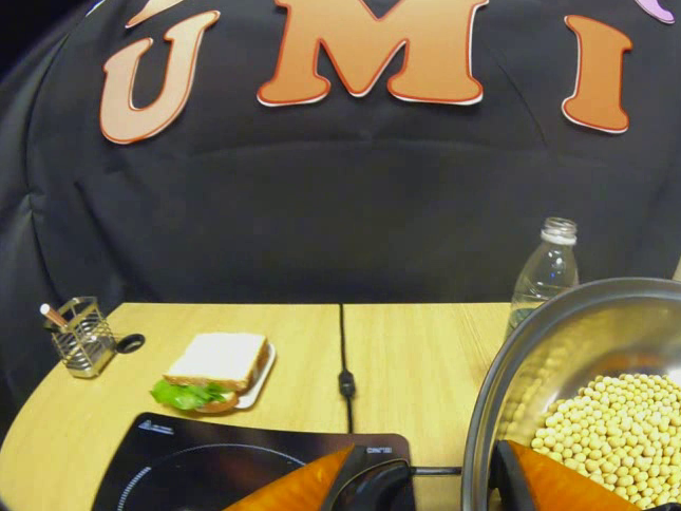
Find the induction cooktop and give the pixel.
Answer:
(190, 468)
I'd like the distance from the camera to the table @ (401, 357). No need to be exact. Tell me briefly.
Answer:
Close to 420 millimetres.
